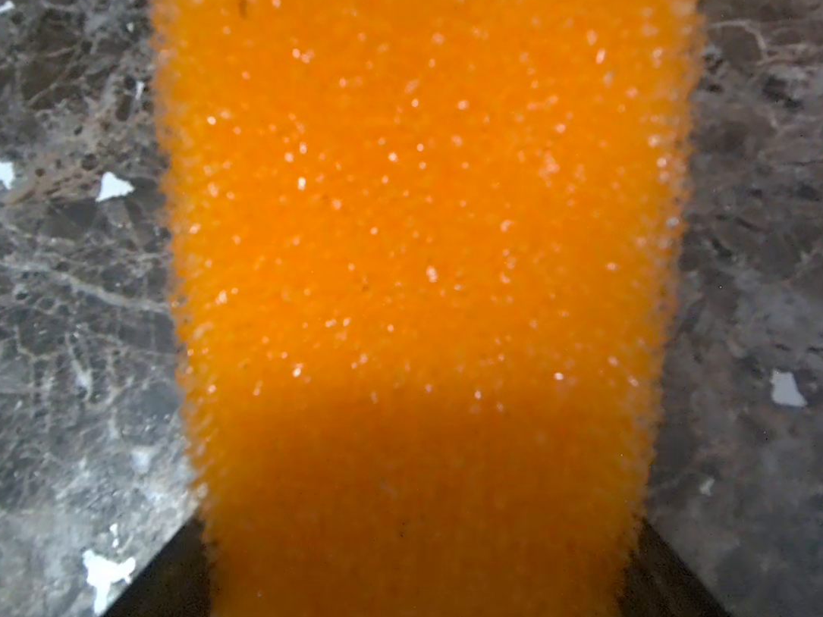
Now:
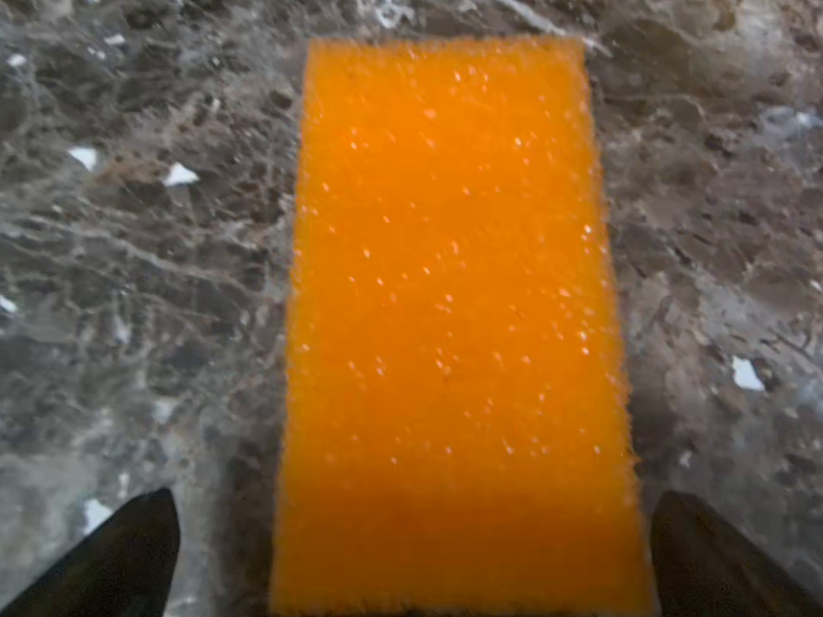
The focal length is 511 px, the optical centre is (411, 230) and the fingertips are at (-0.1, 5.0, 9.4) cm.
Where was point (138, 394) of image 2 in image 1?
[112, 444]
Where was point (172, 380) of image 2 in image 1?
[145, 428]
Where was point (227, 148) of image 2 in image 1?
[161, 147]
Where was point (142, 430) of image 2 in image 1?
[124, 480]
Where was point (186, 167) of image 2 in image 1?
[118, 176]
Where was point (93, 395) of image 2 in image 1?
[67, 447]
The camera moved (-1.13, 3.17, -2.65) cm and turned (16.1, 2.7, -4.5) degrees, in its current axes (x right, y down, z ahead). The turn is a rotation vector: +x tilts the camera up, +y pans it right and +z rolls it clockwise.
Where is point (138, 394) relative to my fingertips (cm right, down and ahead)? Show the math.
In image 1: (112, 444)
Lens distortion: small
Corrected for the turn = (112, 444) rotated by (-16.1, -2.7, 4.5) degrees = (-5, 620)
Parallax in y = 620 - 394 = 226 px
Pixels from centre = 620 - 230 = 390 px
Depth = (focal length * move down - pixels from centre * move ahead) / parallax = (511 * 3.17 - 390 * (-2.65)) / 226 = (1619.87 - (-1033.5)) / 226 = 2653.37 / 226 = 11.7 cm
Right of the camera: about -6.3 cm
Down from the camera: about 3.5 cm
From the fingertips = (right, down, depth) - fingertips = (-6.3, 3.5, 11.7) - (-0.1, 5.0, 9.4) = (-6.2, -1.5, 2.3) cm
Would closing now pinch that exact spot? no
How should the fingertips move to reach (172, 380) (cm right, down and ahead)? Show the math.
In image 1: (145, 428)
Lens distortion: small
Corrected for the turn = (145, 428) rotated by (-16.1, -2.7, 4.5) degrees = (41, 599)
Parallax in y = 599 - 380 = 219 px
Pixels from centre = 599 - 230 = 369 px
Depth = (focal length * move down - pixels from centre * move ahead) / parallax = (511 * 3.17 - 369 * (-2.65)) / 219 = (1619.87 - (-977.85)) / 219 = 2597.72 / 219 = 11.9 cm
Right of the camera: about -5.6 cm
Down from the camera: about 3.3 cm
From the fingertips = (right, down, depth) - fingertips = (-5.6, 3.3, 11.9) - (-0.1, 5.0, 9.4) = (-5.5, -1.7, 2.5) cm
Would closing now pinch that exact spot? no
